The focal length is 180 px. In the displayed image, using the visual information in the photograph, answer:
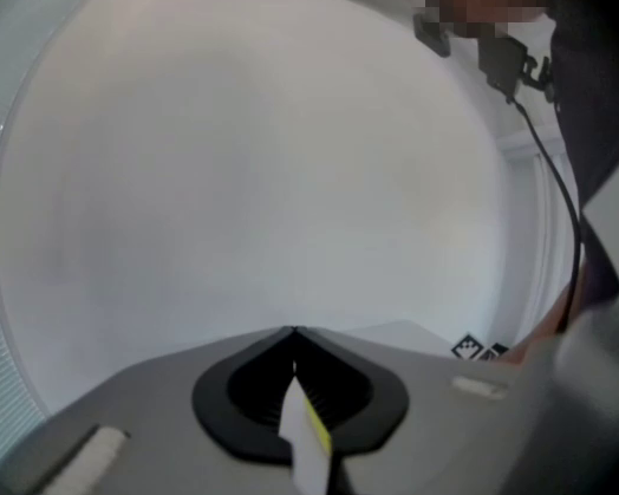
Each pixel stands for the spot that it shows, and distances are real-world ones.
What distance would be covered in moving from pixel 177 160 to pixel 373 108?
713 millimetres

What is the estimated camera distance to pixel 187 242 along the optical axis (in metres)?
0.43

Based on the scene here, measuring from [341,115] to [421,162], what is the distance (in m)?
0.38

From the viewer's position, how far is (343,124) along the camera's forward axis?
554mm

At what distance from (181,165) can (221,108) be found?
0.23 m

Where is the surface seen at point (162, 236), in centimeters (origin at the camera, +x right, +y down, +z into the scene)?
(-40.8, -3.0, 40.1)

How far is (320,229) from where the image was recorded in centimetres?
56.5

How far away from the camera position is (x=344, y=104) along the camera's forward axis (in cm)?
55.3

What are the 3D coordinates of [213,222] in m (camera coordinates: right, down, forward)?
(-0.272, -0.071, 0.459)

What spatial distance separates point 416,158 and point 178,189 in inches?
34.24

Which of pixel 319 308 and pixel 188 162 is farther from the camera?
pixel 319 308

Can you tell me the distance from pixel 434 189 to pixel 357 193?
1.314 ft

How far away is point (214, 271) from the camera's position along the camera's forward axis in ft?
1.53

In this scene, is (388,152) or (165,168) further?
(388,152)

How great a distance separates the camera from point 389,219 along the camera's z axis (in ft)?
2.06

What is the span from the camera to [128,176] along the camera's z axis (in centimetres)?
34.8

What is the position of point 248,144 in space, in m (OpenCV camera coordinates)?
(-0.178, -0.312, 0.472)

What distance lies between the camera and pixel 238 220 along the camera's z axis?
0.48 metres

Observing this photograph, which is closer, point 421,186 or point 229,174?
point 229,174

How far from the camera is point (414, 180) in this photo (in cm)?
65.0

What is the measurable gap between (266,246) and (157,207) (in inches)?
13.41
